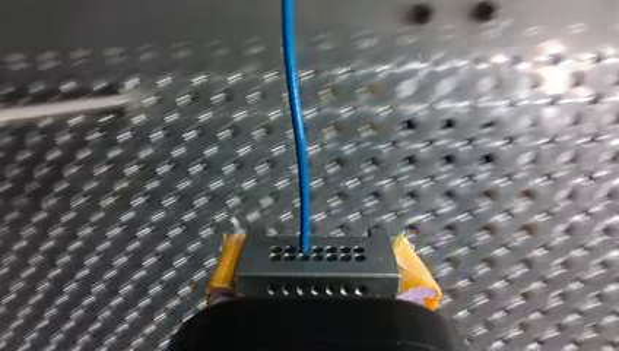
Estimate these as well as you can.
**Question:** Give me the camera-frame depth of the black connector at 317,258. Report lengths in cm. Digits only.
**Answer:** 11.6

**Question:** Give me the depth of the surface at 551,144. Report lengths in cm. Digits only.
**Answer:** 22.7

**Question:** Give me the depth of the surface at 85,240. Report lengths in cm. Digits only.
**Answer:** 28.3

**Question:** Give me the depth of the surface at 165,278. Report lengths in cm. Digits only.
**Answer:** 28.2

